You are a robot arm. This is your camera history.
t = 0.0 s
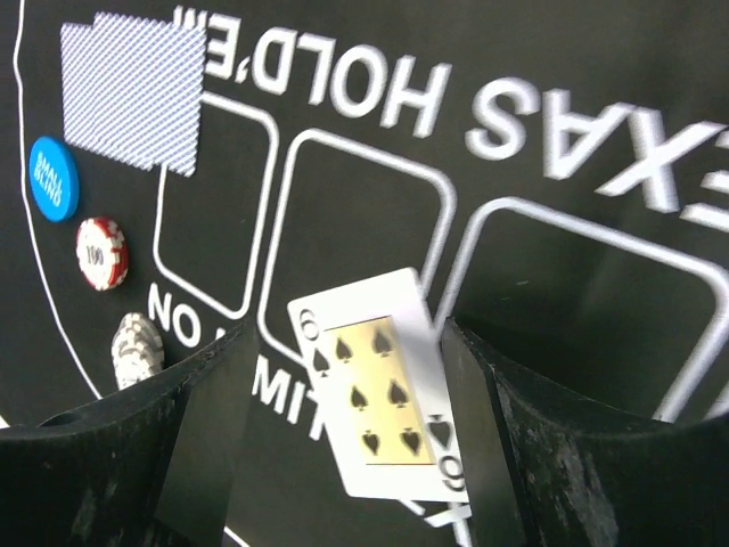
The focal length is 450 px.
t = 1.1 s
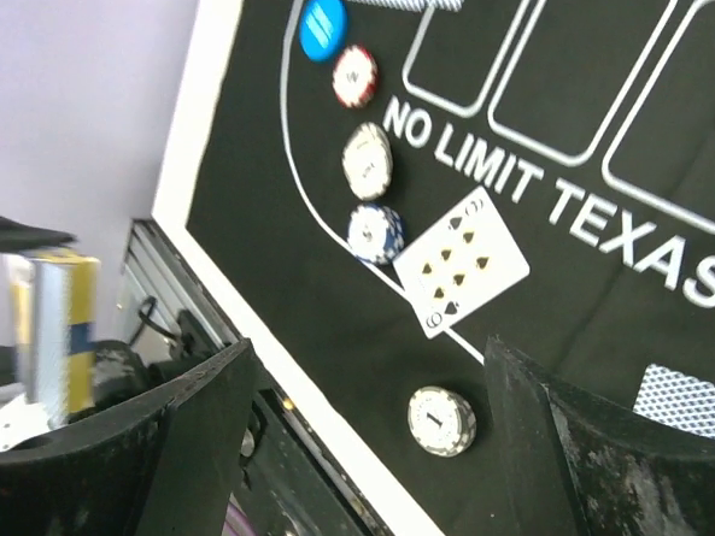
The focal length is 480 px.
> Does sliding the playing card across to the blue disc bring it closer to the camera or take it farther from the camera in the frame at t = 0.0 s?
farther
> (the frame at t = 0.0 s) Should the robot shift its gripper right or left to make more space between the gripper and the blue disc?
right
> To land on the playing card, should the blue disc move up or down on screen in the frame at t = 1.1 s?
down
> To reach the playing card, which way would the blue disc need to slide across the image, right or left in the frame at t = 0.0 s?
right
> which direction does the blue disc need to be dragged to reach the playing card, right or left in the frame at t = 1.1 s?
right
